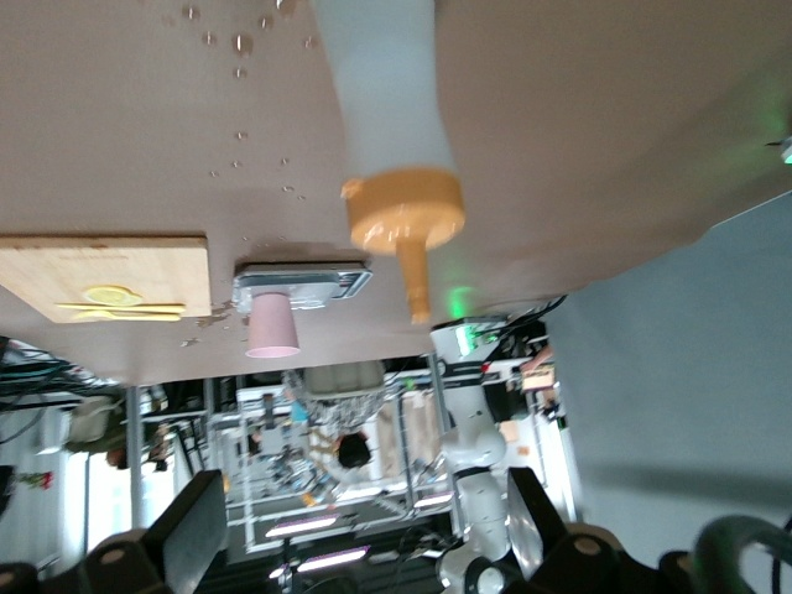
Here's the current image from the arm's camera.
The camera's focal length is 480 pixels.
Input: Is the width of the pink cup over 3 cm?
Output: yes
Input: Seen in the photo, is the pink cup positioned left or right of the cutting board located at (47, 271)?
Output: right
